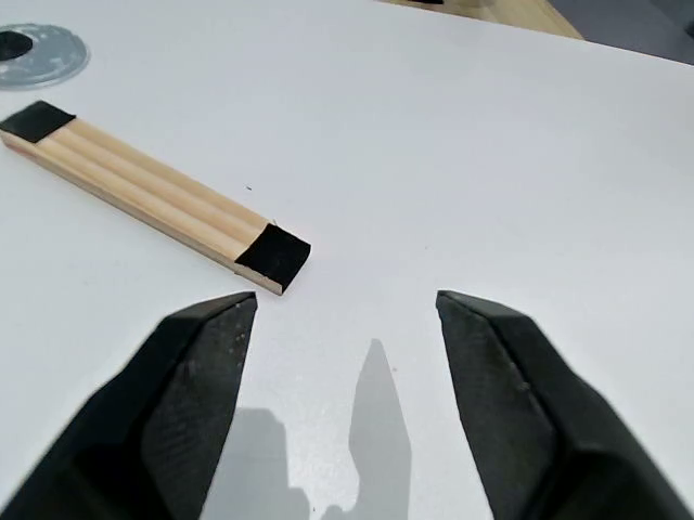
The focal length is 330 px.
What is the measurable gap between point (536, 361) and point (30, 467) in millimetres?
129

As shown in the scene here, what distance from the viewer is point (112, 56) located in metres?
0.173

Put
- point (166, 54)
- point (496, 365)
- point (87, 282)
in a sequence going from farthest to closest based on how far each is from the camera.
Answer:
1. point (166, 54)
2. point (87, 282)
3. point (496, 365)

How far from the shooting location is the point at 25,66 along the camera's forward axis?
0.158 m

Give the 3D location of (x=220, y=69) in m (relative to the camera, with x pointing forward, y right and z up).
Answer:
(0.186, -0.071, 0.118)

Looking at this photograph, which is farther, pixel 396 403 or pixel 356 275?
pixel 356 275

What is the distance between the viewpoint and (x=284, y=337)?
123 millimetres

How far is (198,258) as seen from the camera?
0.131m

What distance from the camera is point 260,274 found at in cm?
12.9

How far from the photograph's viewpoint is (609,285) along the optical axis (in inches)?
6.70

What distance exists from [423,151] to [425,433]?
0.150m

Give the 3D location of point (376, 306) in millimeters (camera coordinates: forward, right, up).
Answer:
(138, 13, -11)

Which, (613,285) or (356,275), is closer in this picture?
(356,275)

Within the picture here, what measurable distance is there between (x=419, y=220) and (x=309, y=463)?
0.386 ft

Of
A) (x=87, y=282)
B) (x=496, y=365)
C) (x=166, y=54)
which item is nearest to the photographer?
(x=496, y=365)

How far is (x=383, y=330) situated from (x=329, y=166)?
3.59 inches

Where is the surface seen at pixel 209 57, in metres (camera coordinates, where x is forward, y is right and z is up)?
(0.189, -0.078, 0.127)

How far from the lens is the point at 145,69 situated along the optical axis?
0.174 metres

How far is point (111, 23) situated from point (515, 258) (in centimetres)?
26.0

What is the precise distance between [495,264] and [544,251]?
0.034 meters

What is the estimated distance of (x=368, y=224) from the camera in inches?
6.22

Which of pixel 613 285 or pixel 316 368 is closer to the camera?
pixel 316 368

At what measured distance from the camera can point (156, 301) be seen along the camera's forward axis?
0.119 metres
